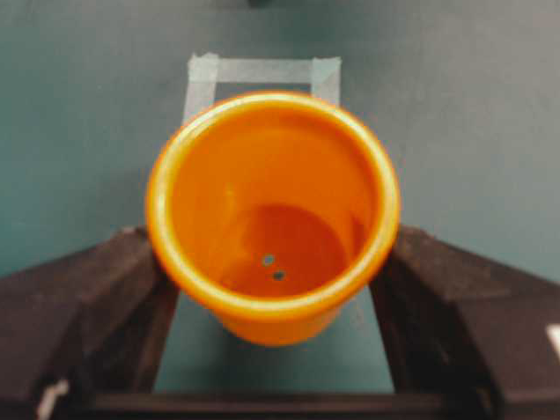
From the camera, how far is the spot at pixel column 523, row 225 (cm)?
approximately 20.0 centimeters
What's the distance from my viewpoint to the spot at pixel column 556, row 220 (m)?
approximately 0.200 meters
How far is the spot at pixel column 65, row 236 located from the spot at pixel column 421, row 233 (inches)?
approximately 5.1 inches
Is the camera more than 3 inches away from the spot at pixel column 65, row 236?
yes
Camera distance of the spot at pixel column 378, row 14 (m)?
approximately 0.248 meters
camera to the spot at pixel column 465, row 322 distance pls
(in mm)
approximately 92 millimeters
